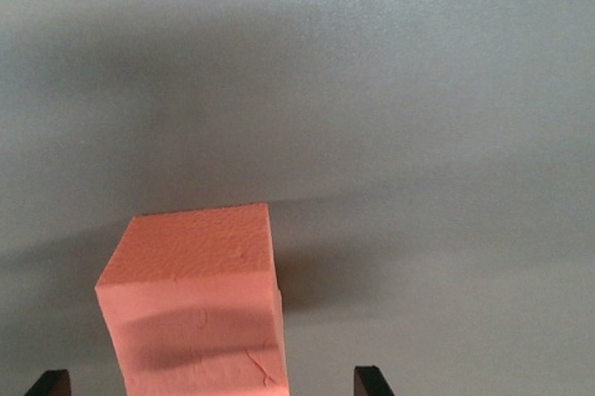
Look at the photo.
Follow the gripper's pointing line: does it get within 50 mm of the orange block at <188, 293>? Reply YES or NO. YES
